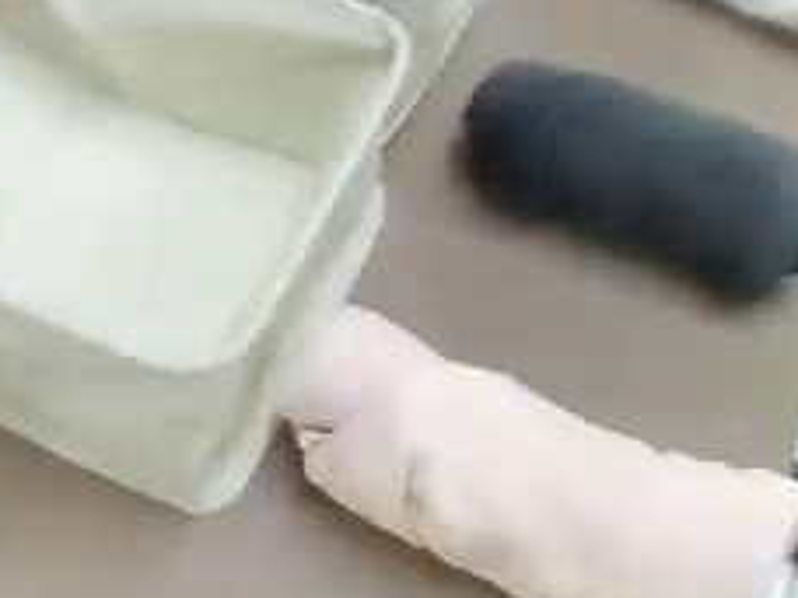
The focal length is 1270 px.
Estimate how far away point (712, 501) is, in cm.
56.8
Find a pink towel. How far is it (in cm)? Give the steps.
Location: (649, 547)
Opposite edges: (290, 397), (764, 587)
Size in pixels = √((764 − 290)² + (587 − 397)²) = 511 px
Actual size ≈ 23.3 cm
Depth = focal length × actual size / size in pixels = 1270 × 23.3 / 511 = 57.9 cm
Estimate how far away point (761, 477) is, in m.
0.584
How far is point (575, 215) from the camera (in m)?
0.687
